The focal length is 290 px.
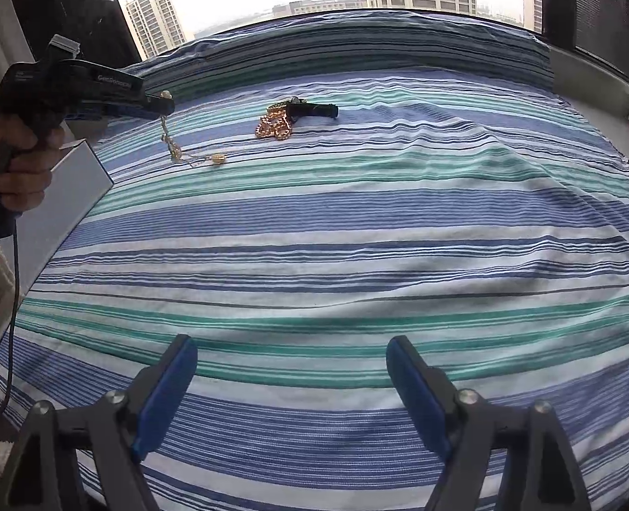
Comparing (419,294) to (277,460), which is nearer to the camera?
(277,460)

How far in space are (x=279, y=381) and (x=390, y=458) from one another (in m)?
0.09

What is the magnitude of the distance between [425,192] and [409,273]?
9.9 centimetres

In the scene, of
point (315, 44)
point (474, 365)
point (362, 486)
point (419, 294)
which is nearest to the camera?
point (362, 486)

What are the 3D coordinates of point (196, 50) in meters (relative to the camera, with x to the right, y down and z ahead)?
(-0.273, -0.500, 0.521)

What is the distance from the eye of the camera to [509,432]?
5.7cm

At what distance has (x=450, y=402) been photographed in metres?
0.07

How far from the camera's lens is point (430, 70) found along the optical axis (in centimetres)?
48.3

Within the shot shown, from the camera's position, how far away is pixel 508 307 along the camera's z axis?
0.585 feet

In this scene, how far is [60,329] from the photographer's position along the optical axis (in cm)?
22.1

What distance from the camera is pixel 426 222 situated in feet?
0.79

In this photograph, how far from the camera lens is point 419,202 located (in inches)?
10.14

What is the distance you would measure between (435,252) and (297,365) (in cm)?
13.7

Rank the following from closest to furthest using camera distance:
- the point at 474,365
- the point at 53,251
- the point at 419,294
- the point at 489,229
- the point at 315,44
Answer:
the point at 474,365 → the point at 419,294 → the point at 489,229 → the point at 53,251 → the point at 315,44

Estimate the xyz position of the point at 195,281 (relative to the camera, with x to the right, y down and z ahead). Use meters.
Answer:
(-0.104, 0.023, 0.236)

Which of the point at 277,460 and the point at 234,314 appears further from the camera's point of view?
the point at 234,314

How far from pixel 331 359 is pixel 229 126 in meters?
0.41

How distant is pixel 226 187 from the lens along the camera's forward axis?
31.7 cm

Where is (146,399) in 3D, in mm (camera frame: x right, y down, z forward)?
(-50, 43, 67)

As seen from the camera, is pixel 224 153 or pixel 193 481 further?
pixel 224 153

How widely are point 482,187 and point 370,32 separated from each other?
1.509 feet

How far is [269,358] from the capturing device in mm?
187

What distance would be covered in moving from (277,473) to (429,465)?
0.09 m
